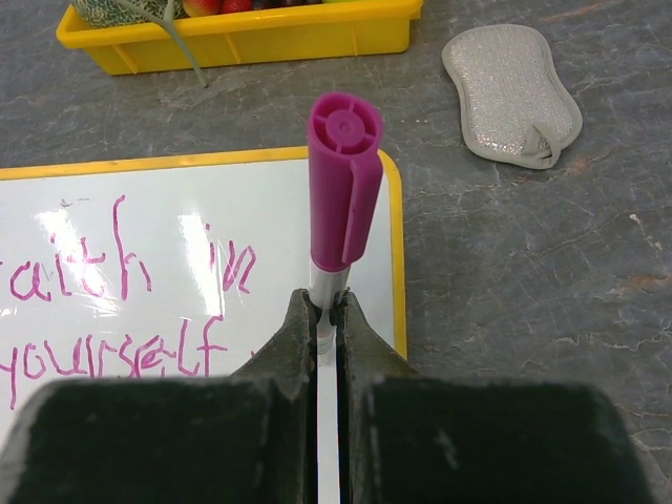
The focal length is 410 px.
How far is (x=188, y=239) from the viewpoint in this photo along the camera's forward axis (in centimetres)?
20.4

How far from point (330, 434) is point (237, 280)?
94mm

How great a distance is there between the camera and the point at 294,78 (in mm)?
416

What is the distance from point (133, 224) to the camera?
0.678ft

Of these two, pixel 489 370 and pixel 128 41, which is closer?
pixel 489 370

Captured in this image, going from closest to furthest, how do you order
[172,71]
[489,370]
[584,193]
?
[489,370] → [584,193] → [172,71]

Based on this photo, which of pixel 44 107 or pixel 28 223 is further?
pixel 44 107

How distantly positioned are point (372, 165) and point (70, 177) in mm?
197

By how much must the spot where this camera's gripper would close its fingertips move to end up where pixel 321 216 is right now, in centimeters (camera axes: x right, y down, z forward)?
(0.0, -2.5, -6.9)

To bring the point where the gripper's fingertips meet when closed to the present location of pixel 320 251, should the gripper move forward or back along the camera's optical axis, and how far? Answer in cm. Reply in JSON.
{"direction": "back", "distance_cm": 5.6}

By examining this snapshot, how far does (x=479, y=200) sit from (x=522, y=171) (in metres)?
0.043

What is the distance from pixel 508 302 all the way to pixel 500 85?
18.7 cm

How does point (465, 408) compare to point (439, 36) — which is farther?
point (439, 36)

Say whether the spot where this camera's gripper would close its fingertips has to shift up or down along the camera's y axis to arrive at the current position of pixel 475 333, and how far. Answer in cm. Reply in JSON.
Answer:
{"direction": "down", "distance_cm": 3.8}

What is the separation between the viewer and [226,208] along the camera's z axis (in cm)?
19.8

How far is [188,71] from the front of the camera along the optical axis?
450mm

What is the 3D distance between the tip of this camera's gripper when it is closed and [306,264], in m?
0.051

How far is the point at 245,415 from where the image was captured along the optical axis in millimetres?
33

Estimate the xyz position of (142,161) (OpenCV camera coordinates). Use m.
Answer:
(-0.094, -0.045, 0.199)

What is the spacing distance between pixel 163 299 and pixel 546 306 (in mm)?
246

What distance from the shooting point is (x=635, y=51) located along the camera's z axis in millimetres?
355

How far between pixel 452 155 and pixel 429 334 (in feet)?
0.503

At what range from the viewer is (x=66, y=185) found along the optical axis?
0.673 ft

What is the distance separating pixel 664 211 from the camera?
0.965ft

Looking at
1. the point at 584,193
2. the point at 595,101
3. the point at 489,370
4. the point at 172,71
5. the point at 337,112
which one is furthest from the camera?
the point at 172,71

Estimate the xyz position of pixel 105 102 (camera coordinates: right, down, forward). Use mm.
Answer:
(-256, -168, 455)

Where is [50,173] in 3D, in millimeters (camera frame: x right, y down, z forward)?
(-143, -40, 205)
